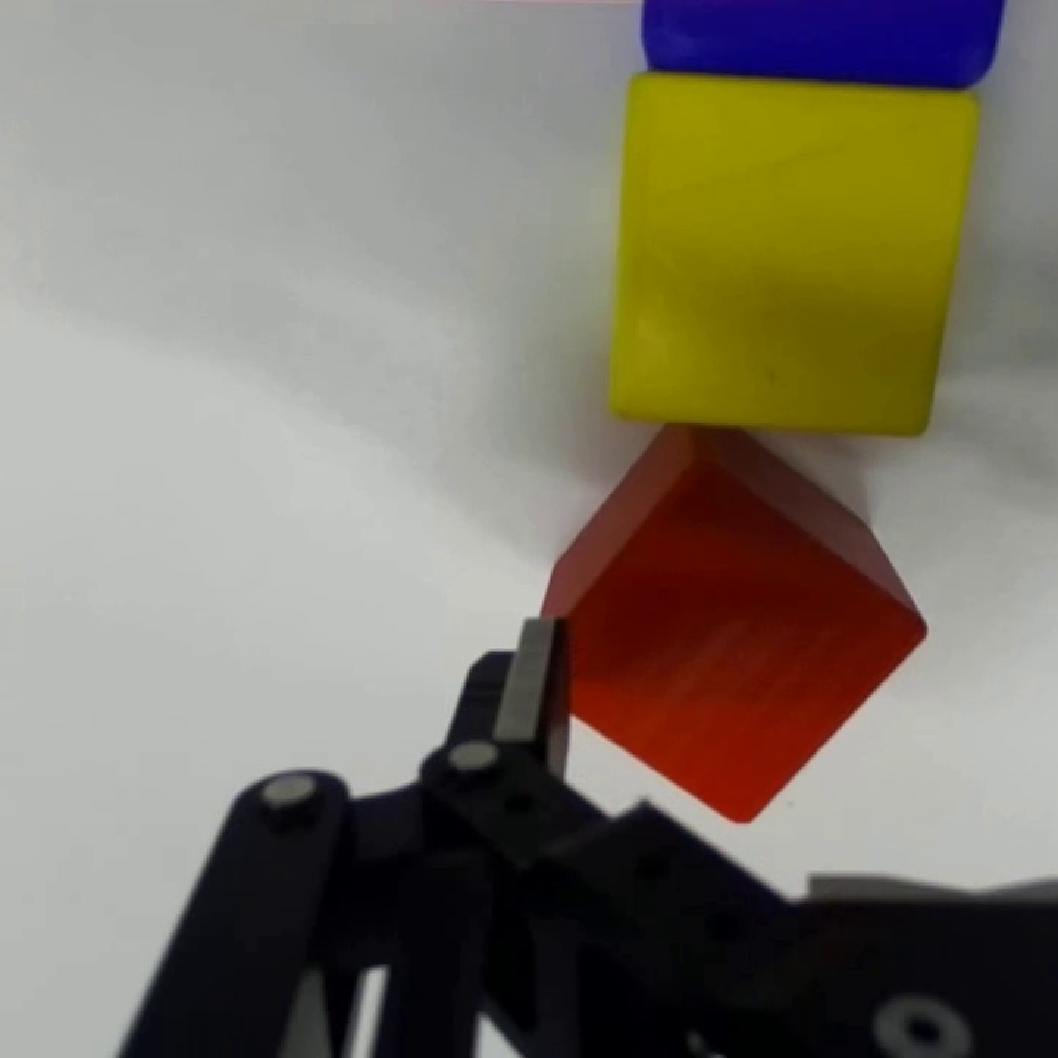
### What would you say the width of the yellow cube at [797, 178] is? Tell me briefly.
About 49 mm.

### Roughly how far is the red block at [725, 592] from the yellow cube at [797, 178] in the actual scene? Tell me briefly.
About 66 mm.

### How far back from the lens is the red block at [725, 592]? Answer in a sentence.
The camera is 167 mm from the red block at [725, 592].

